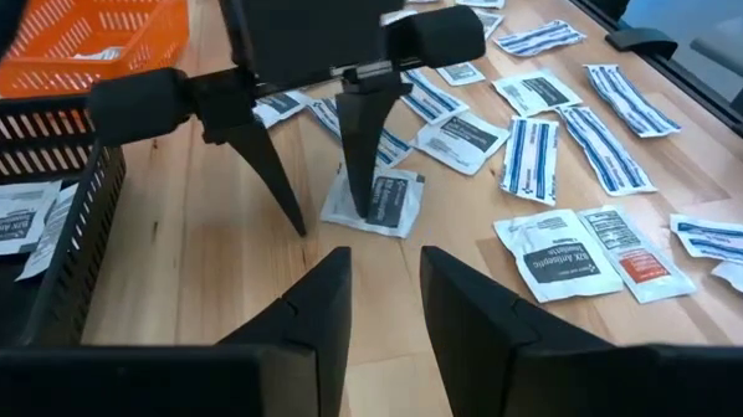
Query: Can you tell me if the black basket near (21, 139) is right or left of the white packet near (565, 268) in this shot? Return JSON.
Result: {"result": "left"}
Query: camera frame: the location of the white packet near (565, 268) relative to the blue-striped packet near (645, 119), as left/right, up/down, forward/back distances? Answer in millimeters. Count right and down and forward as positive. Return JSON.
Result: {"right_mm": -107, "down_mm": 99, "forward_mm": -85}
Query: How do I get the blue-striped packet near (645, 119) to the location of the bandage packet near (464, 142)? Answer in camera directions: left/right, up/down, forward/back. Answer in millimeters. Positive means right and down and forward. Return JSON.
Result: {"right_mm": -146, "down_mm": 20, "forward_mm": -19}
